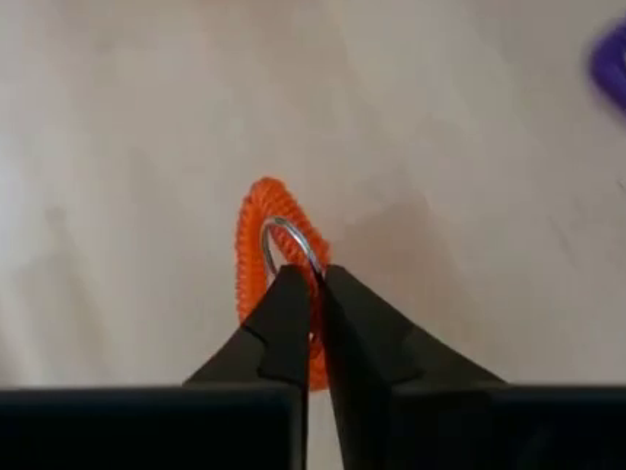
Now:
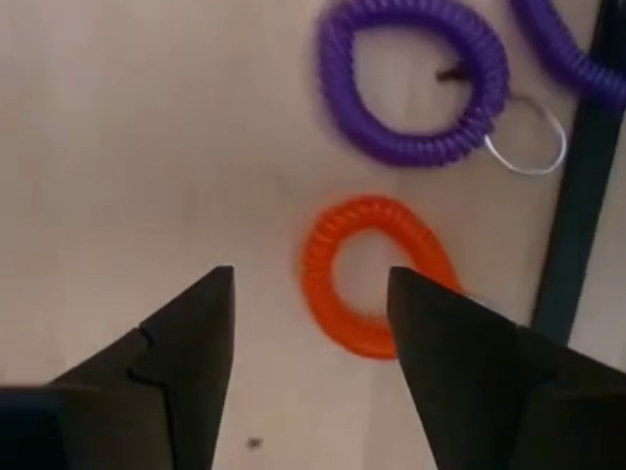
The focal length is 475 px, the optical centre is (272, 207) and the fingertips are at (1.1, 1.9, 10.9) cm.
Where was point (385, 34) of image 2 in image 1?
out of view
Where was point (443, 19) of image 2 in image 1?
out of view
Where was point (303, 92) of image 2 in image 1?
[602, 116]
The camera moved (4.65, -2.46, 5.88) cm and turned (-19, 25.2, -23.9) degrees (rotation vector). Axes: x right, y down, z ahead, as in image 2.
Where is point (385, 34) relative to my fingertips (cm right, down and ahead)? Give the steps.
Match in image 1: out of view, so can't triangulate
Depth by eye: about 13.5 cm
Right of the camera = (x - centre x) * depth / focal length = (385 - 272) * 13.5 / 475 = 3.2 cm
Down from the camera = (y - centre y) * depth / focal length = (34 - 207) * 13.5 / 475 = -4.9 cm
Offset = (right, down, depth) - fingertips = (3.2, -4.9, 13.5) - (1.1, 1.9, 10.9) = (2.1, -6.8, 2.6) cm
Between the fingers? no
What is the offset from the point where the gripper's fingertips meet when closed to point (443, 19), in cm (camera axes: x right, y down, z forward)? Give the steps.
Match in image 1: out of view, so can't triangulate
Depth by eye: about 12.8 cm
Right of the camera = (x - centre x) * depth / focal length = (443 - 272) * 12.8 / 475 = 4.6 cm
Down from the camera = (y - centre y) * depth / focal length = (19 - 207) * 12.8 / 475 = -5.1 cm
Offset = (right, down, depth) - fingertips = (4.6, -5.1, 12.8) - (1.1, 1.9, 10.9) = (3.5, -7.0, 1.9) cm
Between the fingers? no
